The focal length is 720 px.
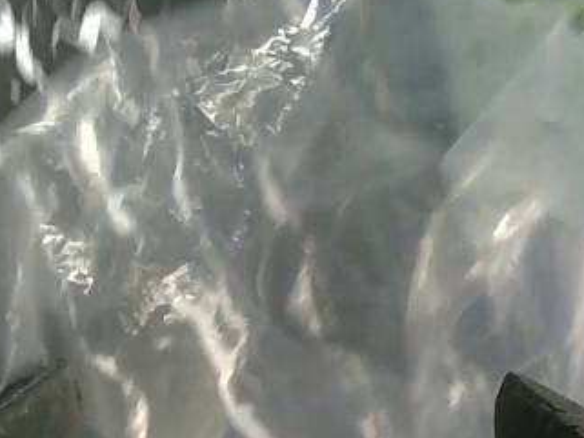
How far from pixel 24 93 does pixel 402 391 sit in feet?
0.635

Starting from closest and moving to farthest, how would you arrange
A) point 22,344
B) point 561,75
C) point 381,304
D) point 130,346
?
point 22,344 < point 130,346 < point 381,304 < point 561,75

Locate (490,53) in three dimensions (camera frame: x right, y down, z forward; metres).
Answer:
(0.098, -0.081, 0.362)

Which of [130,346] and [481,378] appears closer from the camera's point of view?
[130,346]

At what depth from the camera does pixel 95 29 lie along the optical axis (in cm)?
18.9

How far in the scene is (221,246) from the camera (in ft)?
0.699

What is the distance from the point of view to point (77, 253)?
0.168 meters

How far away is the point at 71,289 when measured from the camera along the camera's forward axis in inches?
6.44

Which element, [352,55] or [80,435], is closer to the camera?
[80,435]

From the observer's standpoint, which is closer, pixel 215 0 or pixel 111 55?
pixel 111 55

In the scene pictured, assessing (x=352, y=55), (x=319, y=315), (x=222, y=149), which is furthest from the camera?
(x=352, y=55)

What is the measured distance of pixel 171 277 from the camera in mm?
192

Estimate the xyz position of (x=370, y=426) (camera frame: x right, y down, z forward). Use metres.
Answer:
(0.030, 0.079, 0.264)

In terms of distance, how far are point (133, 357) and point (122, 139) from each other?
0.057 m

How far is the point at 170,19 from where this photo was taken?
216mm

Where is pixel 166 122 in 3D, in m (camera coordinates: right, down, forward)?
(-0.035, -0.027, 0.204)

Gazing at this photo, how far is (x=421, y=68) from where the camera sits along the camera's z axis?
360 millimetres

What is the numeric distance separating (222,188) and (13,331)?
0.087m

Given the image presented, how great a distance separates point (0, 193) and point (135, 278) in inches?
1.61

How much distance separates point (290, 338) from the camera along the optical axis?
0.763 feet

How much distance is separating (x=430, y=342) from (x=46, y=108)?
21.3 cm

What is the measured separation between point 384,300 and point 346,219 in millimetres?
40

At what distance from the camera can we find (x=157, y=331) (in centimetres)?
18.3
